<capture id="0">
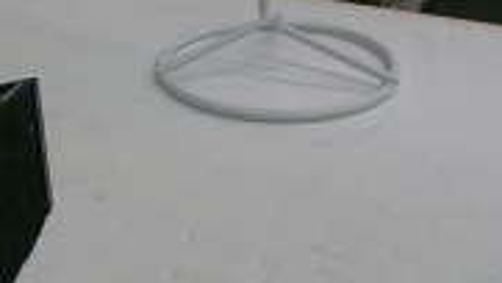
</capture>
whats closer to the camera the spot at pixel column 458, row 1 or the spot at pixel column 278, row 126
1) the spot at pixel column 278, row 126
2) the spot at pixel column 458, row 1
1
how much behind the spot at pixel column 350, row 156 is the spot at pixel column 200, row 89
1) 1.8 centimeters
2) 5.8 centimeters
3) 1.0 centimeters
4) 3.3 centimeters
2
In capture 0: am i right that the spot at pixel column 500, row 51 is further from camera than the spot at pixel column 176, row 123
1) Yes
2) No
1
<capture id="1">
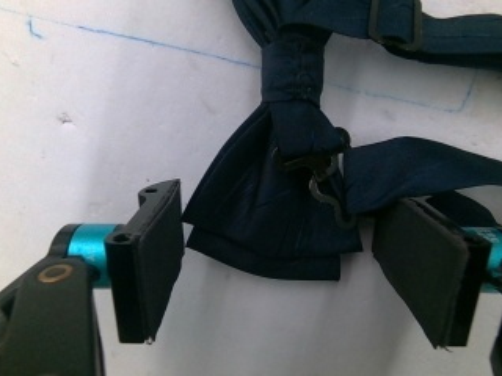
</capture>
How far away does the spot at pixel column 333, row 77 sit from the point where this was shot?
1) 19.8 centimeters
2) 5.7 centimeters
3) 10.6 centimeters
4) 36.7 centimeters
3
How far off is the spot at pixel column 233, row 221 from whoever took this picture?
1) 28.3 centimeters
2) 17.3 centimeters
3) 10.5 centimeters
3
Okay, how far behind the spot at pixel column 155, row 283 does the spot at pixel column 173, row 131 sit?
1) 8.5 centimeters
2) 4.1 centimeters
2
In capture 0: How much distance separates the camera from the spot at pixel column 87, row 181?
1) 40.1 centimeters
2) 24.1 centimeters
2
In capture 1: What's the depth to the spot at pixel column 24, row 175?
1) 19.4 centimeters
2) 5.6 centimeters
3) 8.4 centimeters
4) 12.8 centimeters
4
